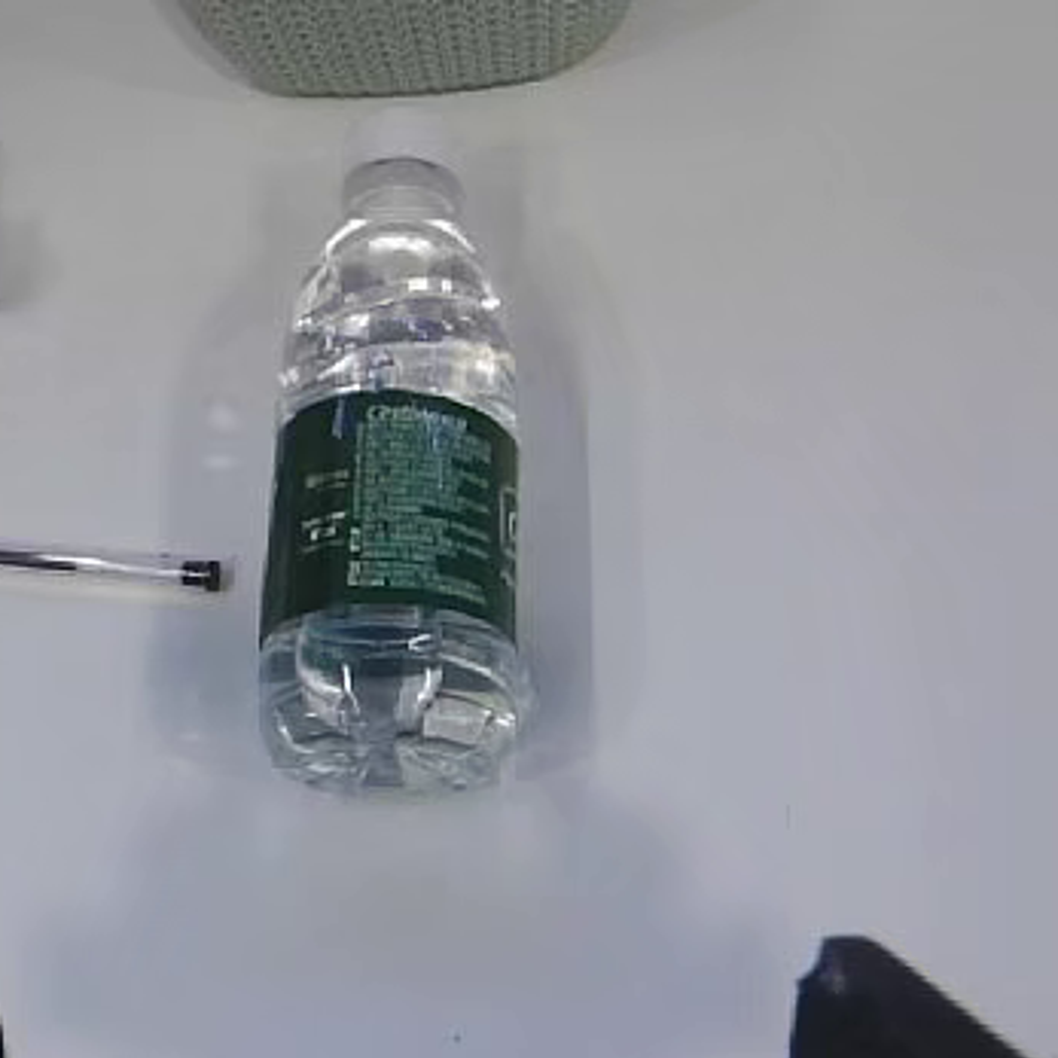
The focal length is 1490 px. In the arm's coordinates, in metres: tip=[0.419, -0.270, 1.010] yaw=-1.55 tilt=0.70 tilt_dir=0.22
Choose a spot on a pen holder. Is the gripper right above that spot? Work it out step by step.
Pen holder: at (294, 47)
Where the gripper would land: (534, 1038)
Error right in the picture ≈ -0.057 m
Error up in the picture ≈ 0.273 m
Picture right, in the arm's axes = (cos(yaw), sin(yaw)) = (cos(-1.55), sin(-1.55)) = (0.021, -1.000)
Picture up, in the arm's axes = (-sin(yaw), cos(yaw)) = (1.000, 0.021)
Move = error right * picture right + error up * picture up = -0.057 * (0.021, -1.000) + 0.273 * (1.000, 0.021) = (0.272, 0.063) m
Target = tip + move = (0.419, -0.270) + (0.272, 0.063) = (0.691, -0.207) m
Length of the move = sqrt(0.272^2 + 0.063^2) = 0.279 m
Lined up (within 0.02 m)? 0.279 >= 0.02, so no
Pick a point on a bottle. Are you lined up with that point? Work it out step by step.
Bottle: at (388, 669)
Where the gripper would land: (534, 1038)
Error right in the picture ≈ -0.026 m
Error up in the picture ≈ 0.078 m
Picture right, in the arm's axes = (cos(yaw), sin(yaw)) = (cos(-1.55), sin(-1.55)) = (0.021, -1.000)
Picture up, in the arm's axes = (-sin(yaw), cos(yaw)) = (1.000, 0.021)
Move = error right * picture right + error up * picture up = -0.026 * (0.021, -1.000) + 0.078 * (1.000, 0.021) = (0.077, 0.028) m
Target = tip + move = (0.419, -0.270) + (0.077, 0.028) = (0.496, -0.242) m
Length of the move = sqrt(0.077^2 + 0.028^2) = 0.082 m
Lined up (within 0.02 m)? 0.082 >= 0.02, so no
